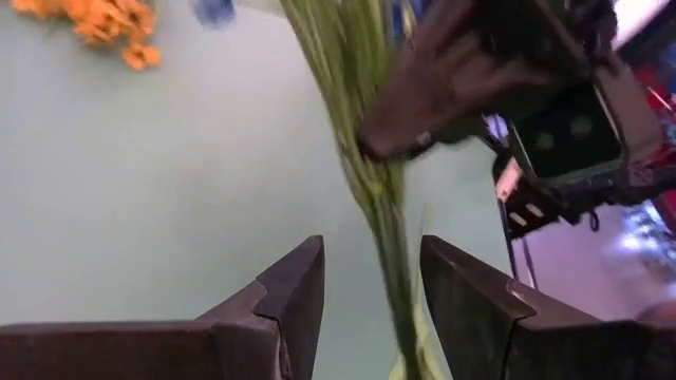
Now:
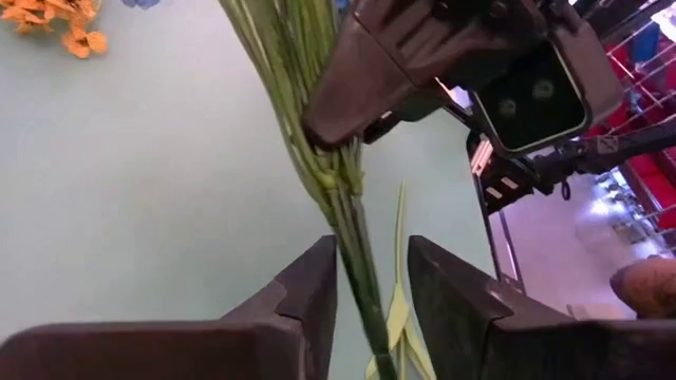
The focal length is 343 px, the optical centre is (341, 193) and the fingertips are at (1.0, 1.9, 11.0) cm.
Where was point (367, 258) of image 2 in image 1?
[402, 265]
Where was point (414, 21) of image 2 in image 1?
[464, 53]
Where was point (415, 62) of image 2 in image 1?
[462, 90]
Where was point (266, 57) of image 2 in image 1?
[331, 79]
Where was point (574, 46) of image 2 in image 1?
[614, 88]
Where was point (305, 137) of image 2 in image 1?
[358, 149]
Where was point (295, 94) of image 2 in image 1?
[352, 111]
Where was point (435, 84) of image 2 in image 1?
[477, 113]
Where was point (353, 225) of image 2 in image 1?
[393, 233]
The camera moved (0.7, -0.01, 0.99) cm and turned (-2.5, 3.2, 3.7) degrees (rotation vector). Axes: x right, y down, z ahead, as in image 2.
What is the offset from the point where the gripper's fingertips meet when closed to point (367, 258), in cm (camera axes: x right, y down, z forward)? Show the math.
Same point in image 1: (402, 265)
Lens distortion: small
Corrected for the turn = (402, 265) rotated by (2.5, -3.2, -3.7) degrees = (386, 246)
Parallax in x = 386 - 367 = 19 px
Pixels from centre = 386 - 341 = 45 px
Depth = (focal length × move right - pixels from centre × move ahead) / parallax = (343 × 0.7 - 45 × 0.99) / 19 = (240.1 - 44.55) / 19 = 195.55 / 19 = 10.3 cm
Right of the camera = (x - centre x) × depth / focal length = (367 - 341) × 10.3 / 343 = 0.8 cm
Down from the camera = (y - centre y) × depth / focal length = (258 - 193) × 10.3 / 343 = 2.0 cm
Offset = (right, down, depth) - fingertips = (0.8, 2.0, 10.3) - (1.0, 1.9, 11.0) = (-0.2, 0.1, -0.7) cm
Between the fingers? yes
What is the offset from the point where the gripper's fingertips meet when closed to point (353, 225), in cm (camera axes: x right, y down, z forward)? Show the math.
Same point in image 1: (393, 233)
Lens distortion: small
Corrected for the turn = (393, 233) rotated by (2.5, -3.2, -3.7) degrees = (375, 215)
Parallax in x = 375 - 353 = 22 px
Pixels from centre = 375 - 341 = 34 px
Depth = (focal length × move right - pixels from centre × move ahead) / parallax = (343 × 0.7 - 34 × 0.99) / 22 = (240.1 - 33.66) / 22 = 206.44 / 22 = 9.4 cm
Right of the camera = (x - centre x) × depth / focal length = (353 - 341) × 9.4 / 343 = 0.3 cm
Down from the camera = (y - centre y) × depth / focal length = (225 - 193) × 9.4 / 343 = 0.9 cm
Offset = (right, down, depth) - fingertips = (0.3, 0.9, 9.4) - (1.0, 1.9, 11.0) = (-0.7, -1.0, -1.6) cm
Between the fingers? maybe
